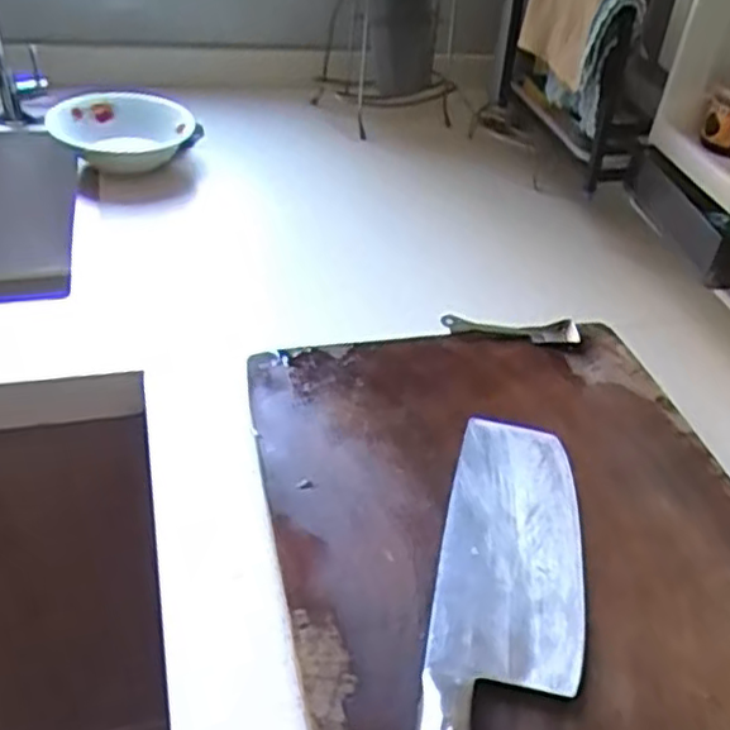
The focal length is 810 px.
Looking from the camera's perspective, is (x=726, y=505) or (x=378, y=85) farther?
(x=378, y=85)

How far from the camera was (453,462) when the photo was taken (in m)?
0.53

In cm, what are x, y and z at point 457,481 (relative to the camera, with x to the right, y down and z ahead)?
(5.9, 7.5, 50.9)

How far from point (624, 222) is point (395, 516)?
49.2cm

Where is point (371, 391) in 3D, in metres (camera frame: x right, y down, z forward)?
(0.005, 0.019, 0.573)

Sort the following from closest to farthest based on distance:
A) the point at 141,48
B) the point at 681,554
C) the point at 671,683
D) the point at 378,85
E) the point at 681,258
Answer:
the point at 671,683 < the point at 681,554 < the point at 681,258 < the point at 141,48 < the point at 378,85

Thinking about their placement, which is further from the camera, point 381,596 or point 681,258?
point 681,258

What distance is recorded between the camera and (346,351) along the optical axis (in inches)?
24.21

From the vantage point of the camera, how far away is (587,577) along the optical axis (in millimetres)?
463

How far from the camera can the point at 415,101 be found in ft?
3.22

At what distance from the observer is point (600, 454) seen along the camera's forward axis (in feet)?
1.77

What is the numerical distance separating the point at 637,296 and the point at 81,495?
22.58 inches

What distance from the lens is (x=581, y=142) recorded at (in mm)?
817

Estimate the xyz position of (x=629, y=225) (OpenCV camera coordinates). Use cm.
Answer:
(27.6, -14.5, 83.1)

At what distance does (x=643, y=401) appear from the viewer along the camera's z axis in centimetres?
59.2

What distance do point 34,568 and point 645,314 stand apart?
0.66m

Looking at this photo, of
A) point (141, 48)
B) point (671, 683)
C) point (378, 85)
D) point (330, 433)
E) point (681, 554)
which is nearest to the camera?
point (671, 683)

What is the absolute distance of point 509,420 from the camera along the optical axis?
561 mm

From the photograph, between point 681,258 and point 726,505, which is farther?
point 681,258

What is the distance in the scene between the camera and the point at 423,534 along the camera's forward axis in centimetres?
47.9

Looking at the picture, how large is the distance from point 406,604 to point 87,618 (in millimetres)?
572

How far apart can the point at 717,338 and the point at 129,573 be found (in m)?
0.64

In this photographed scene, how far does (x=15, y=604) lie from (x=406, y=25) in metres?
0.77
